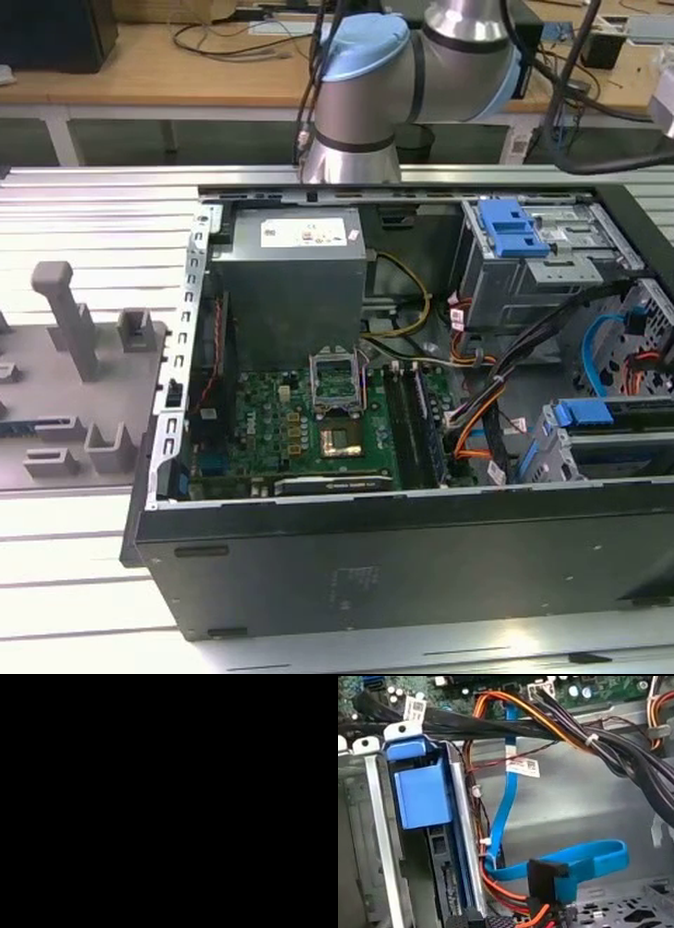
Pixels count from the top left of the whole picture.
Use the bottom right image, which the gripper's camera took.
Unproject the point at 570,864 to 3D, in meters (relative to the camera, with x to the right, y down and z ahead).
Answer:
(0.031, 0.030, 0.217)

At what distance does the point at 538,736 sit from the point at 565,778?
0.258 feet

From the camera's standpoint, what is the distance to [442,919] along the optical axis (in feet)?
0.664

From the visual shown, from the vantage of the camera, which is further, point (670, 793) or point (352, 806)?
point (352, 806)

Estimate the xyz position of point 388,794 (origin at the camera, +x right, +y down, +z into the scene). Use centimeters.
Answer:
(-5.5, -0.4, 20.0)

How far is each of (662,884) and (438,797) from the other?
0.765ft

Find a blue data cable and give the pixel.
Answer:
(583, 860)

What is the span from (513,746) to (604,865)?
0.365 ft

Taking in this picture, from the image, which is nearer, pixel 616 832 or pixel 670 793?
pixel 670 793

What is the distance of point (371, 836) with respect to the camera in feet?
1.126

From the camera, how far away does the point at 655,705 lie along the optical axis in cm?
31.9

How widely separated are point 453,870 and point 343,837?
0.151m

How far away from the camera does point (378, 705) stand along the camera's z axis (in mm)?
269

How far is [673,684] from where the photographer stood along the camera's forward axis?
13.55 inches

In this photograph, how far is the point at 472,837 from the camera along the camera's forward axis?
20.8 centimetres

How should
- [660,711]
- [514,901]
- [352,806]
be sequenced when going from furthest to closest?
[352,806], [660,711], [514,901]

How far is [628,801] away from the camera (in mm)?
359

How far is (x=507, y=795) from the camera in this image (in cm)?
28.3

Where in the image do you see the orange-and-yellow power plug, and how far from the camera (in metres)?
(540, 922), 0.206 metres
